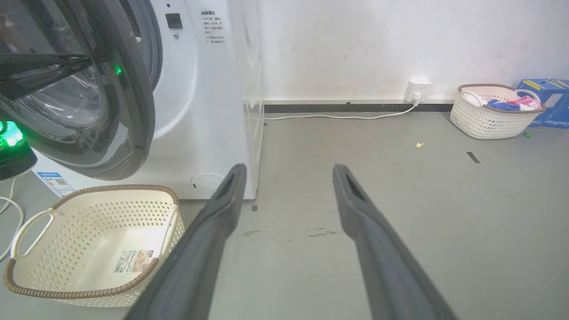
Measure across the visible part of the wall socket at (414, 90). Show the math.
Real span: about 11.4 cm
Endpoints: (405, 90), (431, 90)
Span in pixels = 431 - 405 = 26 px
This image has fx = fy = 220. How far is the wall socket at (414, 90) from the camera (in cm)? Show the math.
Depth = focal length * real span / span in pixels = 220 * 11.4 / 26 = 96.5 cm
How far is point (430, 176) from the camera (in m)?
0.74
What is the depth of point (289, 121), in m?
1.00
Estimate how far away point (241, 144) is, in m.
0.50
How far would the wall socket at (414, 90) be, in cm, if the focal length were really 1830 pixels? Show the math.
Depth = focal length * real span / span in pixels = 1830 * 11.4 / 26 = 802.4 cm
